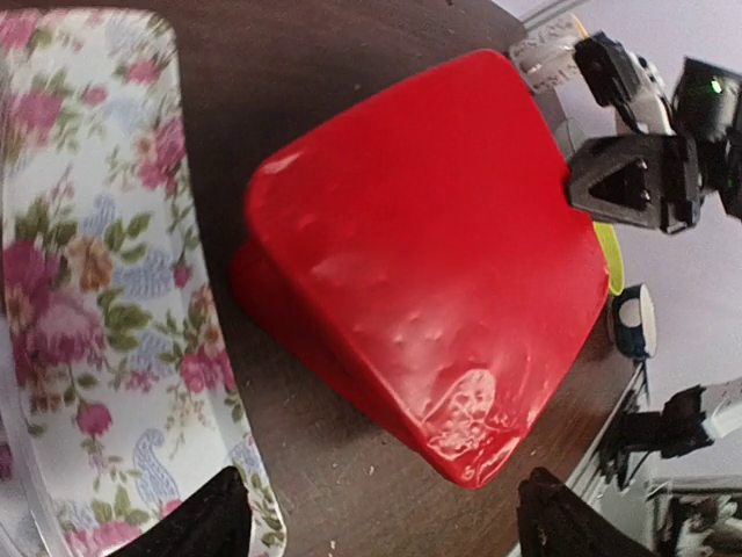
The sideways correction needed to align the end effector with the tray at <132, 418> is 10.8 cm to the left.
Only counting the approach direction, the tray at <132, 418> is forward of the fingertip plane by 3.9 cm.
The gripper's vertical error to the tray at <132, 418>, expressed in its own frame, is 2.0 cm down.
